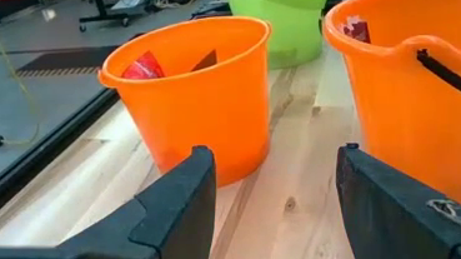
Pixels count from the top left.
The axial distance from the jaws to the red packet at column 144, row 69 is 27.5cm.
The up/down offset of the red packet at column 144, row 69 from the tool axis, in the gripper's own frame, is 5.6cm down.
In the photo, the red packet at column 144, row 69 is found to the left of the gripper.
